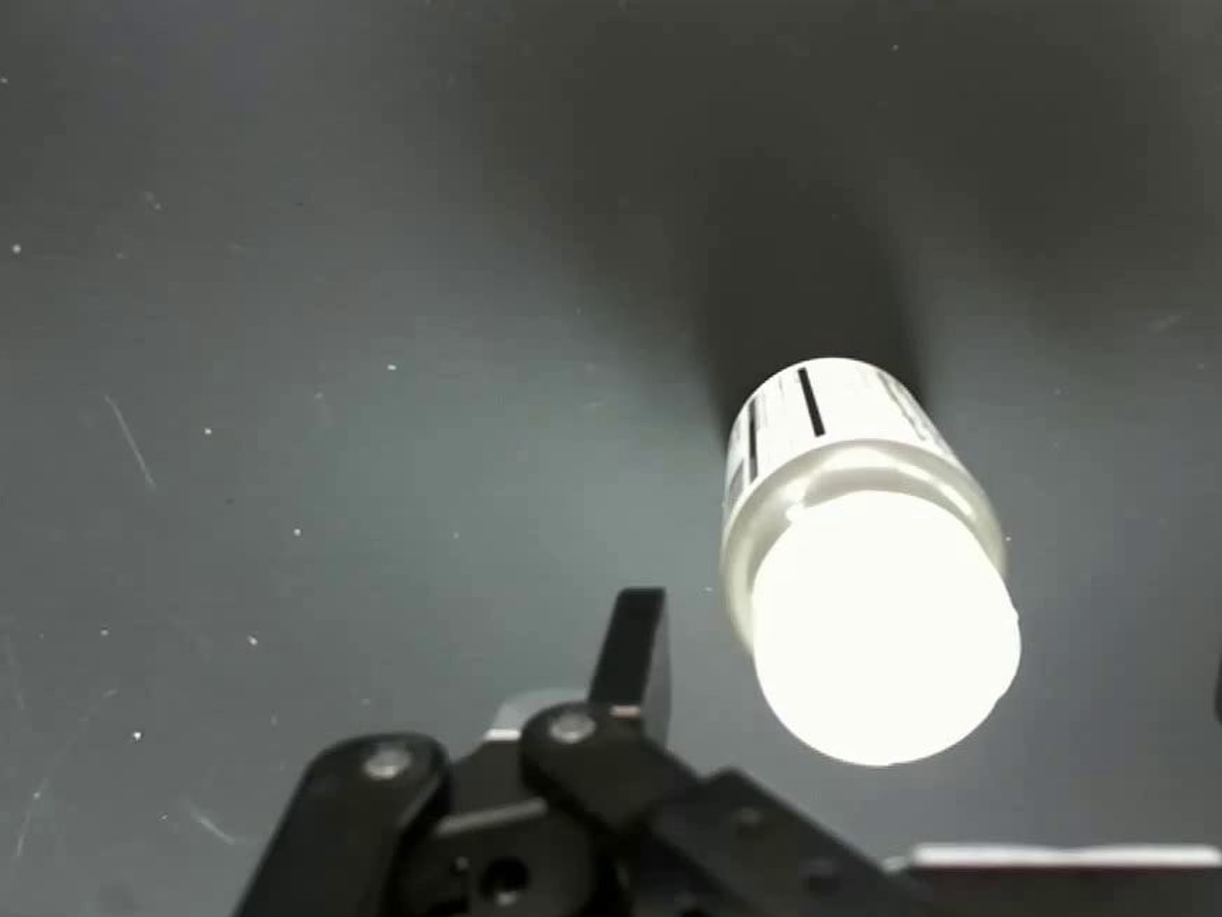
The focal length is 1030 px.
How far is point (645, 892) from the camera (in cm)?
9.4
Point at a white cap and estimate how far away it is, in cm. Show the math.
Pixel: (887, 638)
Opposite edges: (849, 493), (915, 758)
Span in the image = sqrt((915 - 849)^2 + (758 - 493)^2) = 273 px
True span: about 4.3 cm
Distance = focal length * true span / span in the image = 1030 * 4.3 / 273 = 16.2 cm
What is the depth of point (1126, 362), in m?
0.26
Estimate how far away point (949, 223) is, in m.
0.24
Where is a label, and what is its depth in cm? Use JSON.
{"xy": [825, 403], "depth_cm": 20.9}
